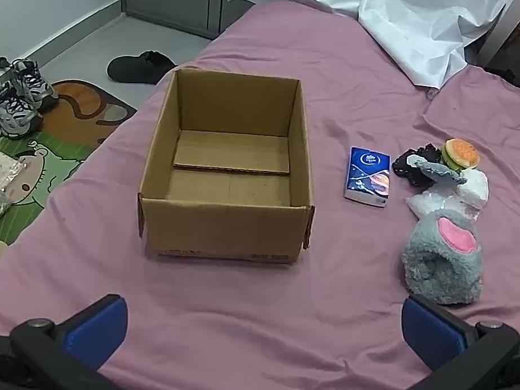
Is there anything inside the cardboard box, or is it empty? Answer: It looks empty
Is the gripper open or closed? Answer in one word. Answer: Open
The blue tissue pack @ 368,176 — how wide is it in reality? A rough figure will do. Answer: roughly 2 inches
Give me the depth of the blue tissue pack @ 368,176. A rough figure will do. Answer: roughly 19 inches
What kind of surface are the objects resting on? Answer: A pinkish-purple cloth
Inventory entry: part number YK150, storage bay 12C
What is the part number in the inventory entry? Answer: The part number is YK150.
